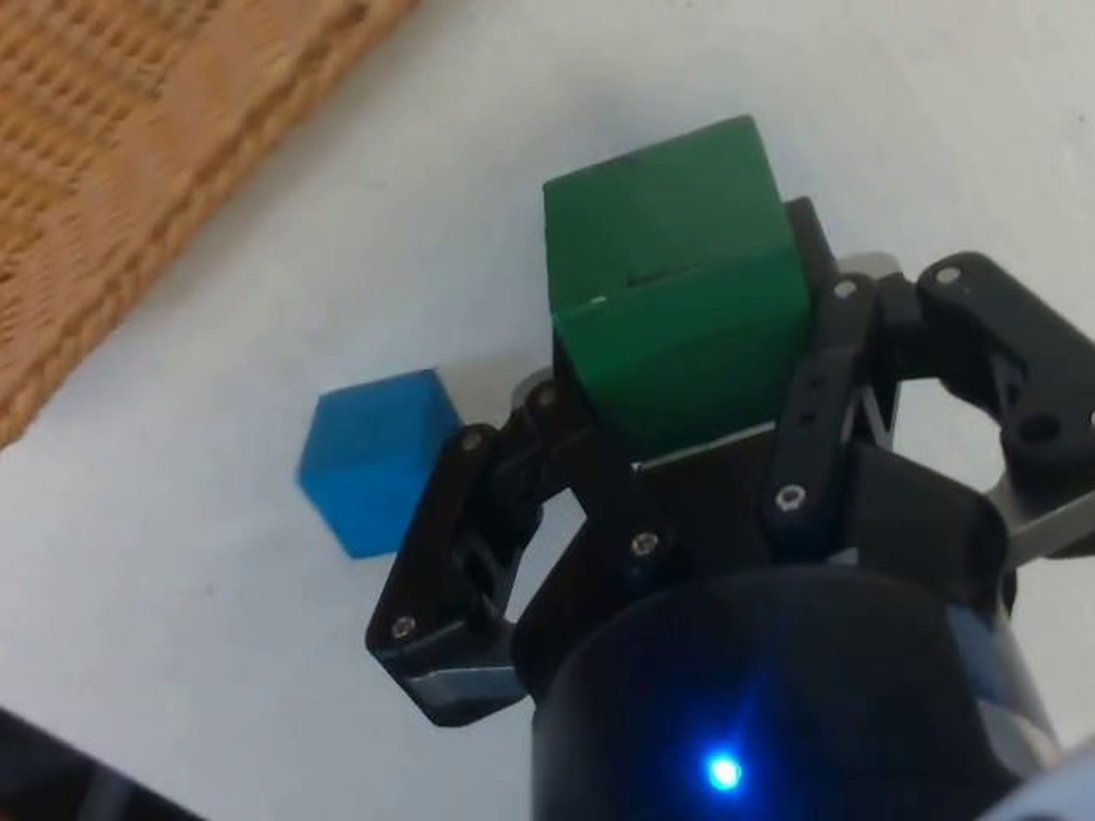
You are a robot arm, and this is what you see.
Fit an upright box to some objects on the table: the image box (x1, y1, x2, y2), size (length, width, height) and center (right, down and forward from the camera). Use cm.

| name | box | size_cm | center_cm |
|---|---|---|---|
| blue cube | [298, 371, 462, 558] | [5.1, 4.5, 5.0] | [-5.9, 1.8, 40.5] |

